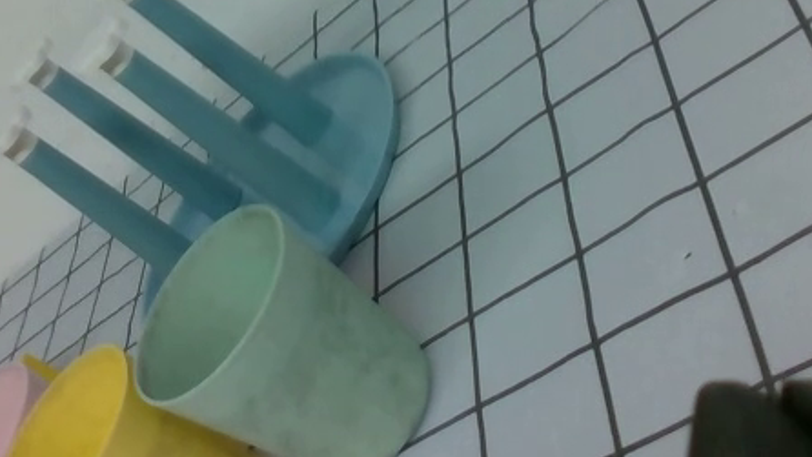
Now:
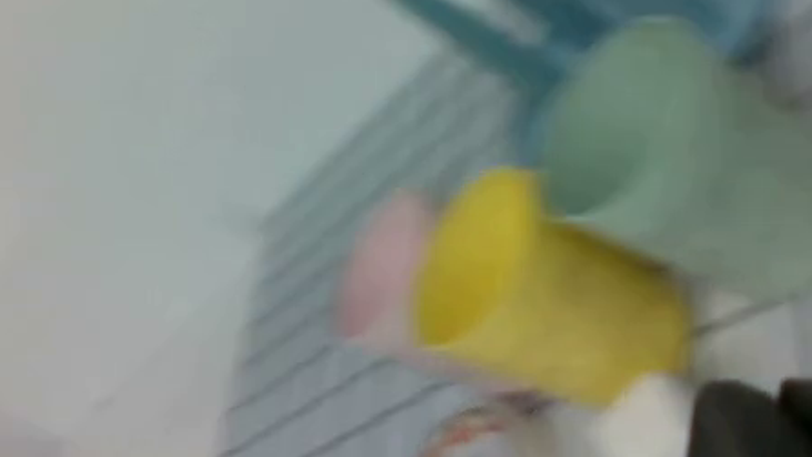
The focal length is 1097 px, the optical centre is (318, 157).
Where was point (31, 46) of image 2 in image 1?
out of view
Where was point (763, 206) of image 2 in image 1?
[348, 388]
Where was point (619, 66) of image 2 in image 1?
[225, 248]
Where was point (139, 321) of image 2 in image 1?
out of view
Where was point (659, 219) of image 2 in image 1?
[250, 403]
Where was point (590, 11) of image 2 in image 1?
[225, 187]
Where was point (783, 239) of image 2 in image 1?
[367, 419]
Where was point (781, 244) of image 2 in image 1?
[365, 425]
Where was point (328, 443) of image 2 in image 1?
out of view
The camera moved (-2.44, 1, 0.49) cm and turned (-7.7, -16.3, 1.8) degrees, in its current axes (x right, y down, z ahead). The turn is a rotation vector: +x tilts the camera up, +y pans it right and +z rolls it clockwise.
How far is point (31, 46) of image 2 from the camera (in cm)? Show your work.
In image 1: out of view, so can't triangulate
Depth by eye ≈ 86.2 cm
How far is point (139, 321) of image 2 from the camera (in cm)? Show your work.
In image 1: out of view, so can't triangulate
Depth by eye ≈ 113.4 cm
